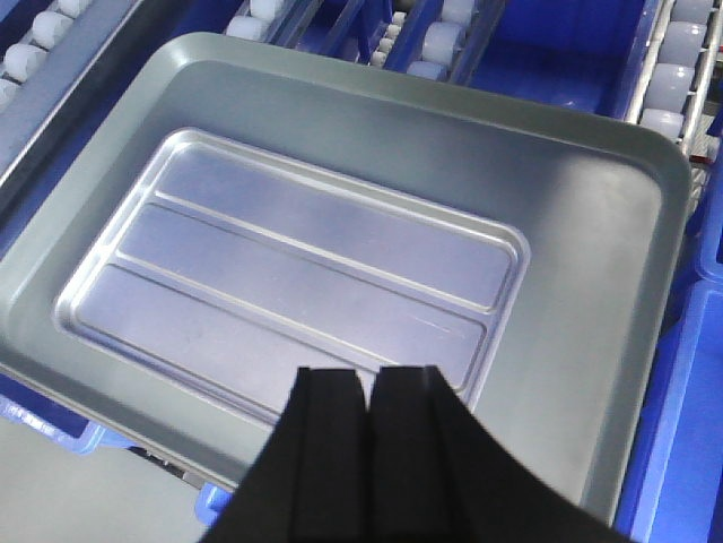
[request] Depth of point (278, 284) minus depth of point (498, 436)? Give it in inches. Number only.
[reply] 1.9
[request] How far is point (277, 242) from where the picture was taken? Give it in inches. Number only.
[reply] 12.7
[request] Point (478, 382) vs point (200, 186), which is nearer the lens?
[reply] point (478, 382)
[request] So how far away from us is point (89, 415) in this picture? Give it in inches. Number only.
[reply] 11.6
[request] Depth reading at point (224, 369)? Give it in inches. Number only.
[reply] 11.6
